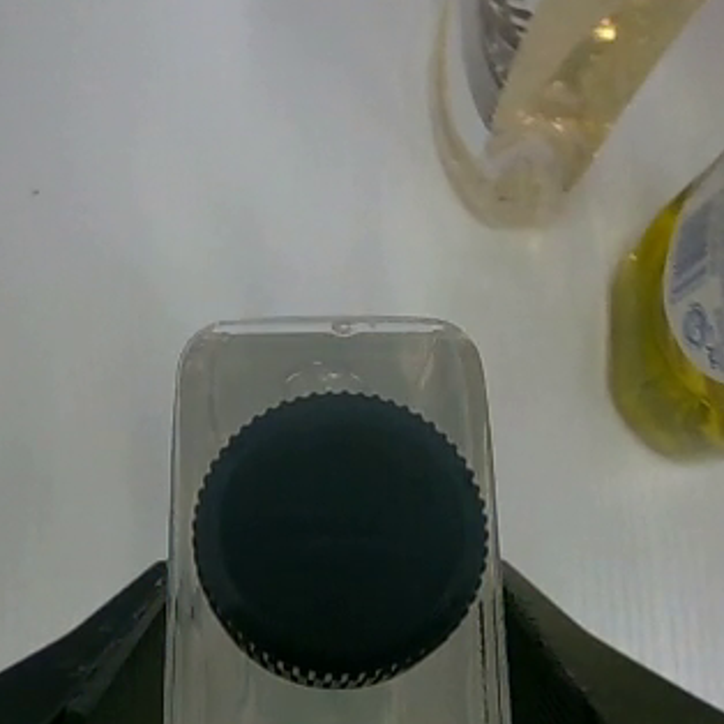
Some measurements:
Find the true width of the dark cap. Reply in plain English. Just about 0.03 m.
